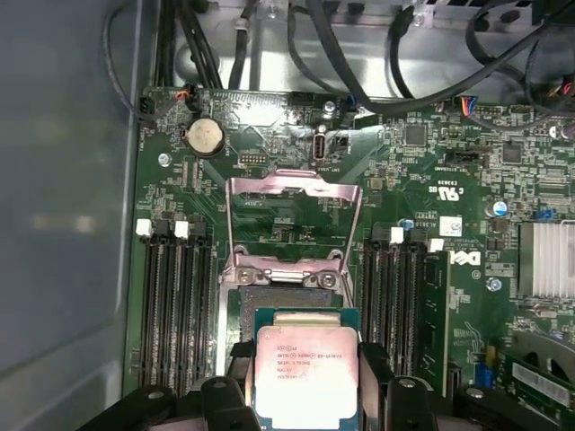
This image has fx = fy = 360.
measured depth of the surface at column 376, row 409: 11.0 cm.
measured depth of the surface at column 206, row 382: 10.9 cm.
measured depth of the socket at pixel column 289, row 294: 20.2 cm.
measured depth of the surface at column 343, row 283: 20.2 cm.
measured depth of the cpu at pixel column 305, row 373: 14.5 cm.
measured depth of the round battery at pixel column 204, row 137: 20.3 cm.
